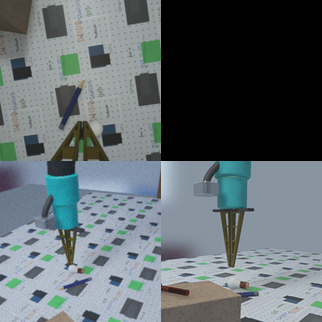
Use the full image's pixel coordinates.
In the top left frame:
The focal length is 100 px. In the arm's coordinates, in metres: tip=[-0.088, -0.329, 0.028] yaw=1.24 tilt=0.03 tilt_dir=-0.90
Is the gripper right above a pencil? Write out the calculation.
Pencil: pixel (71, 105)
Going straight down, the gripper lands at: (83, 108)
Offset right in the picture ≈ -0.023 m
Offset up in the picture ≈ 0.009 m
Picture right, in the arm's axes = (cos(yaw), sin(yaw)) = (cos(1.24), sin(1.24)) = (0.325, 0.946)
Picture up, in the arm's axes = (-sin(yaw), cos(yaw)) = (-0.946, 0.325)
Move = offset right × picture right + offset up × picture up = -0.023 × (0.325, 0.946) + 0.009 × (-0.946, 0.325) = (-0.016, -0.019) m
New position = tip + move = (-0.088, -0.329) + (-0.016, -0.019) = (-0.104, -0.348) m
Distance to move = √((-0.016)² + (-0.019)²) = 0.025 m
Lined up (within 0.02 m)? 0.025 ≥ 0.02, so no
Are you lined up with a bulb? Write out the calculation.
Bulb: pixel (96, 127)
Going straight down, the gripper lands at: (83, 108)
Offset right in the picture ≈ 0.023 m
Offset up in the picture ≈ -0.023 m
Picture right, in the arm's axes = (cos(yaw), sin(yaw)) = (cos(1.24), sin(1.24)) = (0.325, 0.946)
Picture up, in the arm's axes = (-sin(yaw), cos(yaw)) = (-0.946, 0.325)
Move = offset right × picture right + offset up × picture up = 0.023 × (0.325, 0.946) + (-0.023) × (-0.946, 0.325) = (0.029, 0.014) m
New position = tip + move = (-0.088, -0.329) + (0.029, 0.014) = (-0.059, -0.315) m
Distance to move = √(0.029² + 0.014²) = 0.032 m
Lined up (within 0.02 m)? 0.032 ≥ 0.02, so no
